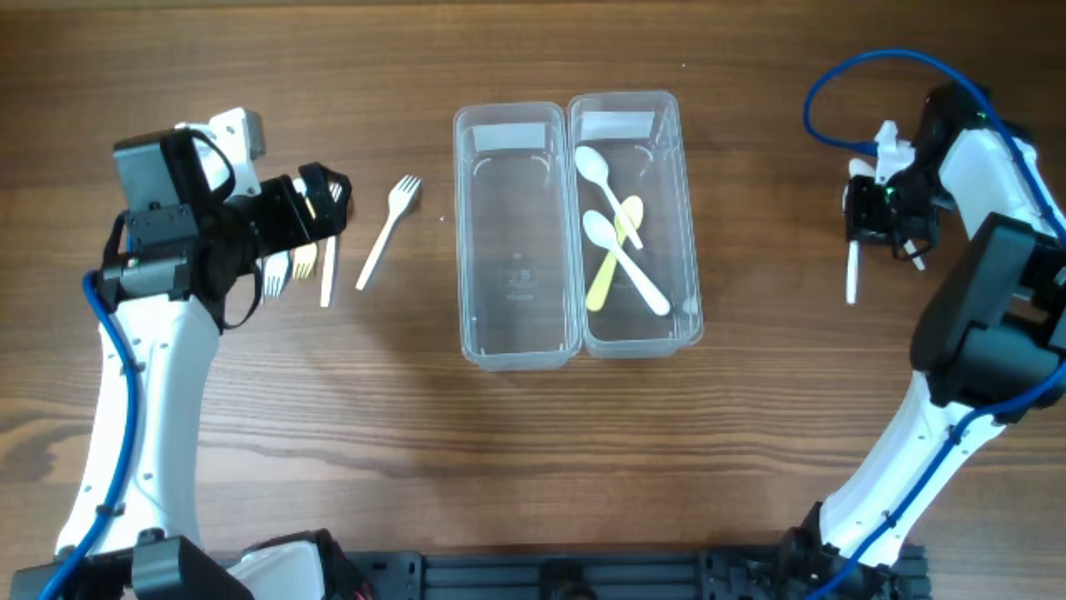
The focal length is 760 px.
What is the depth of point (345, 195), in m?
0.746
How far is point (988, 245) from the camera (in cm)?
52.1
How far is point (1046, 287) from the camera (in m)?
0.554
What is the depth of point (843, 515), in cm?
66.3
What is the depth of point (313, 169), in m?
0.687
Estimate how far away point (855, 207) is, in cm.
86.2
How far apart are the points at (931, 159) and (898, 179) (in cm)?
9.8
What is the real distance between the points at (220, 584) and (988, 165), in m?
0.645
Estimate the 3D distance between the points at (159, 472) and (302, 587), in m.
0.252
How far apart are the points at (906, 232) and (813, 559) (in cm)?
39.4
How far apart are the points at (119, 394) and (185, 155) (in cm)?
20.8
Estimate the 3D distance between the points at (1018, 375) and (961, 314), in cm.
5.9
